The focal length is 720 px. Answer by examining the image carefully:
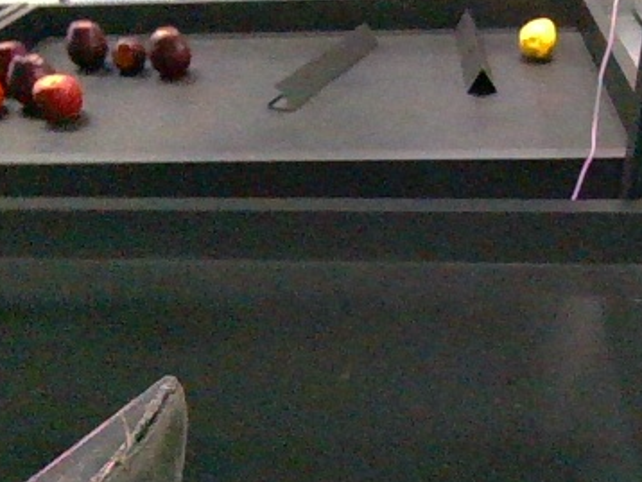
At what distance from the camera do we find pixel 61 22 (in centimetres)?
156.4

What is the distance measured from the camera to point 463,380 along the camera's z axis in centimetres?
64.2

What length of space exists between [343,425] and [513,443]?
145 mm

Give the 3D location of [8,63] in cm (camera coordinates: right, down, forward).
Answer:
(-53.1, -30.5, 130.7)

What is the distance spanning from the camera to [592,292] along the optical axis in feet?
2.391

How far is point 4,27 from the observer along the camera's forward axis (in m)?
1.460

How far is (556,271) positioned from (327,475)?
35.9 centimetres

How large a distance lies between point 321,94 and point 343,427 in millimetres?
724

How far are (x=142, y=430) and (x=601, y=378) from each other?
61.1 cm

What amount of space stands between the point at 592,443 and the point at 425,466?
0.139 m

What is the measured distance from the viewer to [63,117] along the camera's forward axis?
3.930ft

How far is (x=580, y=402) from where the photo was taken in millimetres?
602

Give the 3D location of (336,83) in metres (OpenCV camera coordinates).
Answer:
(0.029, -0.272, 1.244)

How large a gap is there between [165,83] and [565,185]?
0.770 meters

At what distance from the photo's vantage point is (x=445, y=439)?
58.3cm

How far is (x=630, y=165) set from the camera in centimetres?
74.9

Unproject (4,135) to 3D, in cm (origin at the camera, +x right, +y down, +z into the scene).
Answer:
(-48.5, -16.4, 118.0)

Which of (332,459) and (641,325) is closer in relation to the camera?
(332,459)

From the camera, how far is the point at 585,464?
1.775 ft
